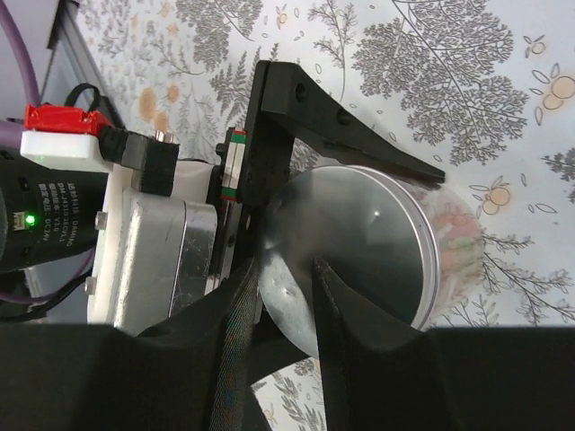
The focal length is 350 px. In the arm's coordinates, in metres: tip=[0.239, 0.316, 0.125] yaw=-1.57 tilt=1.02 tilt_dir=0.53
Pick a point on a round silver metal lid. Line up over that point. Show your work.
Round silver metal lid: at (340, 215)
Where the gripper would land: (284, 264)
Offset right in the image ≈ 0.020 m
Offset up in the image ≈ 0.021 m
Image right, in the arm's axes = (cos(yaw), sin(yaw)) = (cos(-1.57), sin(-1.57)) = (0.001, -1.000)
Image up, in the arm's axes = (-sin(yaw), cos(yaw)) = (1.000, 0.001)
Move = offset right * image right + offset up * image up = 0.020 * (0.001, -1.000) + 0.021 * (1.000, 0.001) = (0.021, -0.020) m
Goal = tip + move = (0.239, 0.316) + (0.021, -0.020) = (0.260, 0.296) m
Distance to move = sqrt(0.021^2 + (-0.020)^2) = 0.029 m
Lined up before the move (within 0.02 m)? 0.029 >= 0.02, so no
